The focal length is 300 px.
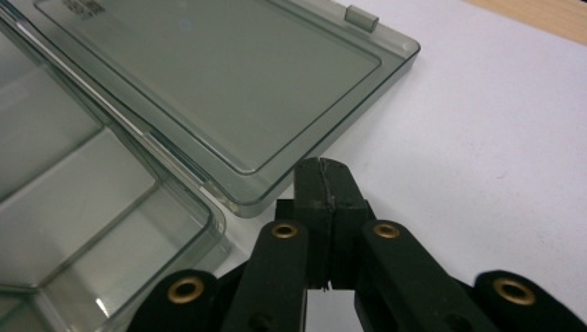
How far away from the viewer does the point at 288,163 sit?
140mm

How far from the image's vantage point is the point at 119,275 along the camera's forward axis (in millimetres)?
119

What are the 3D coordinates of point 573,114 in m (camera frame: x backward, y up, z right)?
(-0.152, 0.026, 0.143)

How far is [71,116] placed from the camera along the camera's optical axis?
0.445 feet

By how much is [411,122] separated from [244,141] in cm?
8.5

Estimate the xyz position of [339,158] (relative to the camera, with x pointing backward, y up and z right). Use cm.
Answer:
(-14.4, 0.3, 2.2)

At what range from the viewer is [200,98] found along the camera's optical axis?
159 millimetres

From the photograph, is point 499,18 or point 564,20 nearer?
point 499,18

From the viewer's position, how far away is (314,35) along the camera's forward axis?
7.24 inches

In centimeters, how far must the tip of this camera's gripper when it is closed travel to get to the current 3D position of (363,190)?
3.3

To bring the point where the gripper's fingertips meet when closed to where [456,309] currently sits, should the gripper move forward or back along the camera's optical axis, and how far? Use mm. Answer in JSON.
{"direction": "back", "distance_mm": 65}

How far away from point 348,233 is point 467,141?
0.106 meters

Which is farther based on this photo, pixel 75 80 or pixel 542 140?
pixel 542 140

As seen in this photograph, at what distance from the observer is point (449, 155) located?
143 millimetres

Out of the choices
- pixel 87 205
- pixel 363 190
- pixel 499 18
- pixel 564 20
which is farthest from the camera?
pixel 564 20

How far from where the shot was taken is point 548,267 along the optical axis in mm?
118

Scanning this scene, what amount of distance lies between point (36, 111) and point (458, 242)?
0.600 feet

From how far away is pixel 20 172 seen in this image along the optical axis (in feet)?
0.434

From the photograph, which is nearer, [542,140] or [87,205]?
[87,205]

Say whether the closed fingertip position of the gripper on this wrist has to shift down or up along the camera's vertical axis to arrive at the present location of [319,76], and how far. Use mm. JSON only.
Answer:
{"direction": "up", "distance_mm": 56}

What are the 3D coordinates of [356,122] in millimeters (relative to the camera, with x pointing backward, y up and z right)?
(-153, 22, 32)

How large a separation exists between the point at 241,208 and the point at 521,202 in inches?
4.80

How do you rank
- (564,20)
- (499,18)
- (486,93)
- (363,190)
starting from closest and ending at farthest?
(363,190) < (486,93) < (499,18) < (564,20)

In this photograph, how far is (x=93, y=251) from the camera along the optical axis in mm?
123

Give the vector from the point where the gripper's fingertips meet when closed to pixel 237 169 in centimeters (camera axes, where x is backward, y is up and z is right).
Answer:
(-2.6, 0.5, -3.4)

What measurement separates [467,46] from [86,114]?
0.209m

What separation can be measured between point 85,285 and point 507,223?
17.4 centimetres
